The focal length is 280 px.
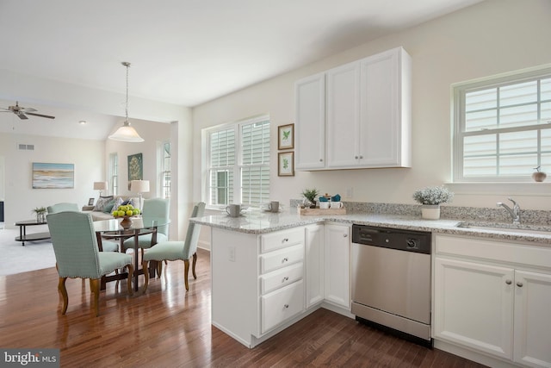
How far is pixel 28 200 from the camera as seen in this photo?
809 centimetres

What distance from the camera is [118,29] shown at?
275 cm

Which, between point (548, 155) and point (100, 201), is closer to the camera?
point (548, 155)

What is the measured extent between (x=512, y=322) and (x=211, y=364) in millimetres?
1988

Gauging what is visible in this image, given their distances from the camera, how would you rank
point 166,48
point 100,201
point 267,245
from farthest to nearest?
point 100,201 → point 166,48 → point 267,245

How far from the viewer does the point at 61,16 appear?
2.53m

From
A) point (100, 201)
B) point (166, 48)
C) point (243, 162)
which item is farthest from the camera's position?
point (100, 201)

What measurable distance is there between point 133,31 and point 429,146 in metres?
3.11

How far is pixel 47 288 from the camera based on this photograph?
3.35 meters

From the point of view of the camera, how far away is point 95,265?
102 inches

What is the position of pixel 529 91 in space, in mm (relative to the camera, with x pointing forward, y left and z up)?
(2230, -2041, 739)

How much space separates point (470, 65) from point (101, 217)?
24.9ft

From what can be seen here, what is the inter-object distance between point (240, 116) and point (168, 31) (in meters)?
1.87

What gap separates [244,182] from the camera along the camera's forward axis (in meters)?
4.62

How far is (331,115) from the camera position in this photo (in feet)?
9.52

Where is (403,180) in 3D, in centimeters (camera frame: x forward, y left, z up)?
(278, -128, 3)

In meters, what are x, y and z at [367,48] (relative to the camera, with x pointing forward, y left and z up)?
(3.04, -1.00, 1.48)

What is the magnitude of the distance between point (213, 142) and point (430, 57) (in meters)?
3.77

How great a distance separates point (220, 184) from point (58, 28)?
3023 mm

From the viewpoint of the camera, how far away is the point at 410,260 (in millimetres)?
2143

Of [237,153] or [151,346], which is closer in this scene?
[151,346]

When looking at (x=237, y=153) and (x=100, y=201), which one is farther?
(x=100, y=201)

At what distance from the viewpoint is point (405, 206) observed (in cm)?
275
